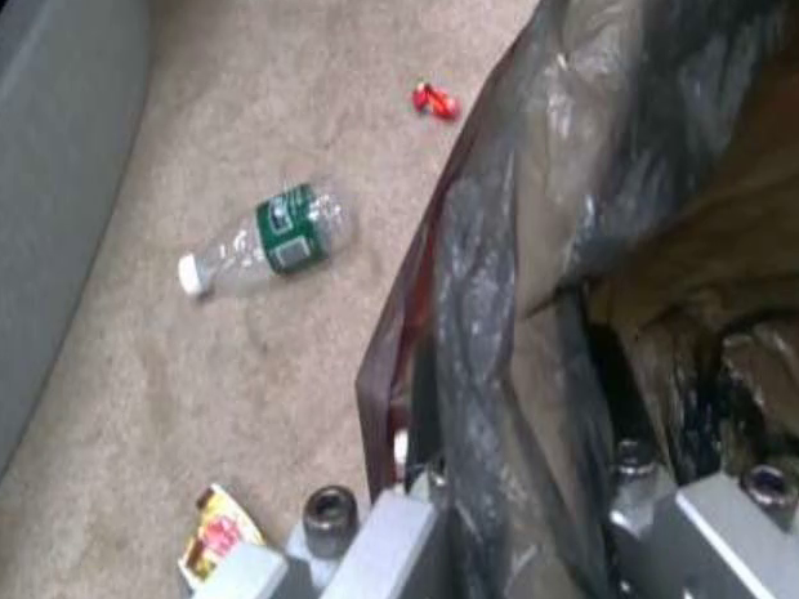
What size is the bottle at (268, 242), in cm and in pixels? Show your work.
Actual span ≈ 18.8 cm
Edge pixels: (182, 286), (343, 205)
Span in pixels = √((343 - 182)² + (286 - 205)²) = 180 px
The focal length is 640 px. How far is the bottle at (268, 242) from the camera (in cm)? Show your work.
Depth = focal length · actual span / span in pixels = 640 · 18.8 / 180 = 66.8 cm
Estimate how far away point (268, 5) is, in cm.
97.5
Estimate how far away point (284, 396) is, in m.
0.648
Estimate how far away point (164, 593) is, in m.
0.570
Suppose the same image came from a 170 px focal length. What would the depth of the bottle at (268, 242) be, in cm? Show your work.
Depth = focal length · actual span / span in pixels = 170 · 18.8 / 180 = 17.8 cm
